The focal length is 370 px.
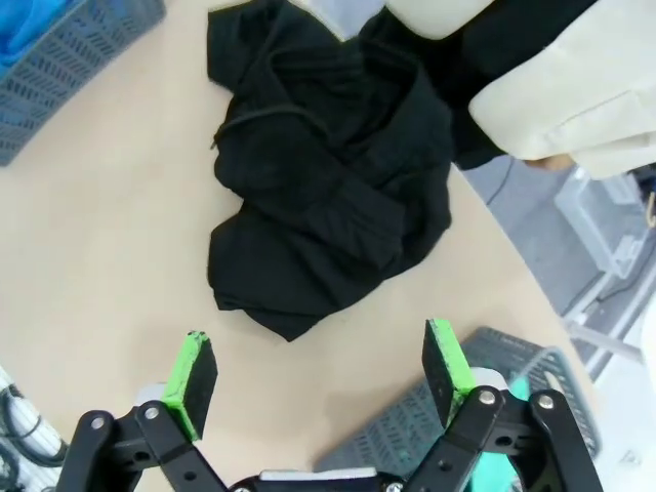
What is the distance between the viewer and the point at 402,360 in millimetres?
408

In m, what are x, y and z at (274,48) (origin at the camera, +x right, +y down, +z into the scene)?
(-0.052, -0.194, 0.318)

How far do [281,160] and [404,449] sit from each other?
0.286m

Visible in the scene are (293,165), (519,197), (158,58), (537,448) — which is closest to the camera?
(537,448)

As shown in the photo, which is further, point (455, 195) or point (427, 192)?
point (455, 195)

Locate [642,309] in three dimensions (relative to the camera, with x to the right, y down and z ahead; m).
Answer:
(1.703, 0.305, 1.501)

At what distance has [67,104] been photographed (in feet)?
1.078

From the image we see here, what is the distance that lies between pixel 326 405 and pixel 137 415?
0.344 meters

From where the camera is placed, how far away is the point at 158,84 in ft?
1.126

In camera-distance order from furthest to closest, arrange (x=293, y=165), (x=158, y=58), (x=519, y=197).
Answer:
(x=519, y=197), (x=158, y=58), (x=293, y=165)

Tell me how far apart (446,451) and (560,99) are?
439 millimetres

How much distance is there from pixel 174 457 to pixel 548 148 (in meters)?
0.551

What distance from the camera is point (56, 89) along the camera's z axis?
0.952 ft

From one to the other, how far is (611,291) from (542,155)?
155.8 centimetres

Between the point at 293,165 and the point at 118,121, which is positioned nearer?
the point at 293,165

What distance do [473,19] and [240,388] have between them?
1.668 ft

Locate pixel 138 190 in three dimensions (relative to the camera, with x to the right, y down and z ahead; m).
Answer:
(-0.197, -0.065, 0.352)

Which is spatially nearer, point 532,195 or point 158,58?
point 158,58

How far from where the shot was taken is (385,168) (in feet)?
1.064

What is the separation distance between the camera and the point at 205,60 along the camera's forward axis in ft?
1.140

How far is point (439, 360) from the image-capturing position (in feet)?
0.372

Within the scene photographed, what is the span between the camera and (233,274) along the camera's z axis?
1.082 feet

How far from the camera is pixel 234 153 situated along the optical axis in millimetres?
309
